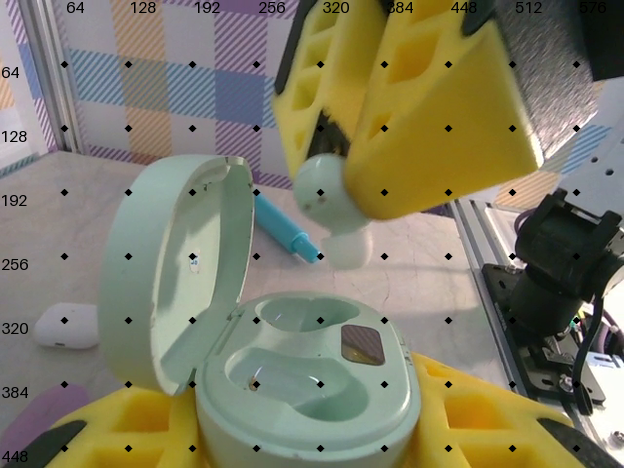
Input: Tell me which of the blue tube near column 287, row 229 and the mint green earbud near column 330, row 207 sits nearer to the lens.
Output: Between the blue tube near column 287, row 229 and the mint green earbud near column 330, row 207, the one that comes first in depth is the mint green earbud.
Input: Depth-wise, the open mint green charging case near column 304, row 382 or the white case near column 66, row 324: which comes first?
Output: Looking at the open mint green charging case near column 304, row 382 and the white case near column 66, row 324, the camera sits closer to the open mint green charging case.
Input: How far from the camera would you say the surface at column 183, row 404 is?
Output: The camera is separated from the surface at column 183, row 404 by 65 millimetres.
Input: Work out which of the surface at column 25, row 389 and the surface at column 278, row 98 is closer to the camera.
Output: From the camera's viewpoint, the closer of the surface at column 25, row 389 and the surface at column 278, row 98 is the surface at column 278, row 98.
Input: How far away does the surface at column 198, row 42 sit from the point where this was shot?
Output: The surface at column 198, row 42 appears at a camera distance of 634 millimetres.
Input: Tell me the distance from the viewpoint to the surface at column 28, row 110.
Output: Relative to the camera, the surface at column 28, row 110 sits at a depth of 660 millimetres.
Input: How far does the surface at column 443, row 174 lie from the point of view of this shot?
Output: The depth of the surface at column 443, row 174 is 77 millimetres.
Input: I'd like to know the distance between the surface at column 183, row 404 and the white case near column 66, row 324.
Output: Between the surface at column 183, row 404 and the white case near column 66, row 324, the distance is 339 millimetres.
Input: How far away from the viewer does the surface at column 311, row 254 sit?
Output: Seen from the camera, the surface at column 311, row 254 lies at a depth of 472 millimetres.
